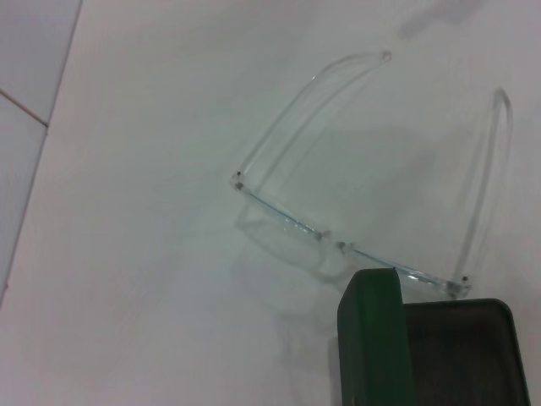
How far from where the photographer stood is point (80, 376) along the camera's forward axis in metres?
0.343

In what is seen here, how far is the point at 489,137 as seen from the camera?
308mm

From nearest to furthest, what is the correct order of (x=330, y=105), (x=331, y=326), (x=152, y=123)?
(x=331, y=326), (x=330, y=105), (x=152, y=123)

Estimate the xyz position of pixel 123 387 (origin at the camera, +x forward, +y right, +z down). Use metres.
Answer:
(0.329, -0.089, 0.116)

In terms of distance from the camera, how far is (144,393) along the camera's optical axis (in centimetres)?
32.2

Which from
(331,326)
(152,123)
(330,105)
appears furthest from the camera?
(152,123)

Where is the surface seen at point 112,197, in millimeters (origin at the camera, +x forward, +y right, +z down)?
(394, -117, -6)

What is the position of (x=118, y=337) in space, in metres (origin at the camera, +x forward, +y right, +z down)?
(0.344, -0.097, 0.088)

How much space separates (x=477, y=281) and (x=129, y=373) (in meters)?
0.217

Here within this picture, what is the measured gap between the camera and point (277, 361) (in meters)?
0.300

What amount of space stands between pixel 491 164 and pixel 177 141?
0.220 meters

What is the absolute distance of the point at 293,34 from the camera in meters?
0.394

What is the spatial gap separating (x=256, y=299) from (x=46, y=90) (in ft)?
0.867

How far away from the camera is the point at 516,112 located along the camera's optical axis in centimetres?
30.9

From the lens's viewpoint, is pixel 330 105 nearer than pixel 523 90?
No

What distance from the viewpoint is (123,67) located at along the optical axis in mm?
446

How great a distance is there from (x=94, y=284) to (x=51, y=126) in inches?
6.26

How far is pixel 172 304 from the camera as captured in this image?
340mm

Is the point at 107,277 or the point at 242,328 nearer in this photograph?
the point at 242,328

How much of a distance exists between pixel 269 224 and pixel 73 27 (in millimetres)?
288

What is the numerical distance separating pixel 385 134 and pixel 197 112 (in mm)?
147

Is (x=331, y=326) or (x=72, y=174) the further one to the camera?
(x=72, y=174)

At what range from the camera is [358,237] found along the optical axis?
312mm
